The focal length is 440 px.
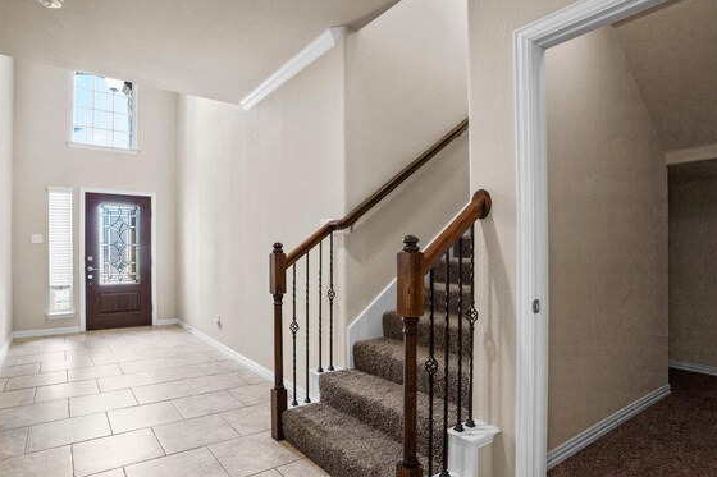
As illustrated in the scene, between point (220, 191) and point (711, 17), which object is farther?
point (220, 191)

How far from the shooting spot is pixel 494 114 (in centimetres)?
202

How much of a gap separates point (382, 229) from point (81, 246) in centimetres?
501

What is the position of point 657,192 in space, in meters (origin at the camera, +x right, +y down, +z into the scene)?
(2.18, -0.33, 3.29)

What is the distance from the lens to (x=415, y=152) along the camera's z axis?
10.8ft

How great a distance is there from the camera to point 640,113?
3.12 metres

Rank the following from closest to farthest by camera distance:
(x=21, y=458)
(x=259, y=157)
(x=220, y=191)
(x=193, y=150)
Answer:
1. (x=21, y=458)
2. (x=259, y=157)
3. (x=220, y=191)
4. (x=193, y=150)

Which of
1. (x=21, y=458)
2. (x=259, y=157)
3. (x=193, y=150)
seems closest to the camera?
(x=21, y=458)

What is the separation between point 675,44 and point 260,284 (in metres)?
3.46

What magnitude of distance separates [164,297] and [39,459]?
14.6 feet

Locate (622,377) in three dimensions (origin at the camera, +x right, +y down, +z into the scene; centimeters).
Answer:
(172, 91, 290)

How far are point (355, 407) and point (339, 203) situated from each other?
1309 mm

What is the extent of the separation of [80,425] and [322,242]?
80.2 inches

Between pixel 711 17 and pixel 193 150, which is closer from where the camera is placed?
pixel 711 17

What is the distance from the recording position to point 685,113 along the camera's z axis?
3105mm

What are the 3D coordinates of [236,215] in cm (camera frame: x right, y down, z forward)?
(-128, -24, 451)

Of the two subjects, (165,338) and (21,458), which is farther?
(165,338)

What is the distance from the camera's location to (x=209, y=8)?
8.66 ft

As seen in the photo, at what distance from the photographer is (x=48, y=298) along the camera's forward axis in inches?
226

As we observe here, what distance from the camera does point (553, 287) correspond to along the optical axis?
7.67 feet

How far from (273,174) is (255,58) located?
935 millimetres

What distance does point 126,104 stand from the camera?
6535mm

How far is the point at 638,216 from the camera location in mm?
3041
